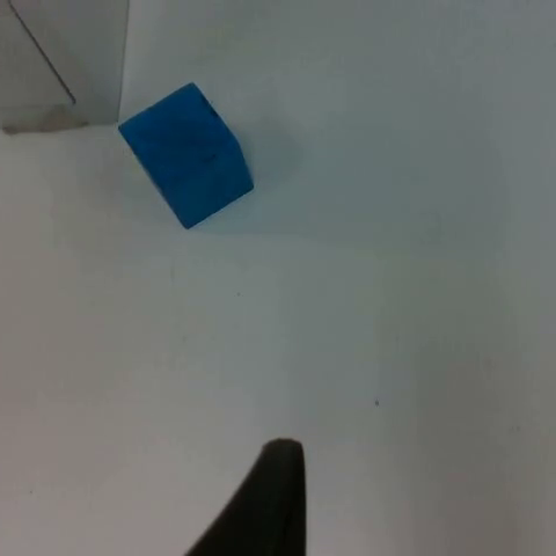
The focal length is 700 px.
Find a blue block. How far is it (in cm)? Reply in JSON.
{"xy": [180, 139], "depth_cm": 38.1}
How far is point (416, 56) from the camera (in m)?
0.457
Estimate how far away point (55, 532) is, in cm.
36.3
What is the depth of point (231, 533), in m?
0.084
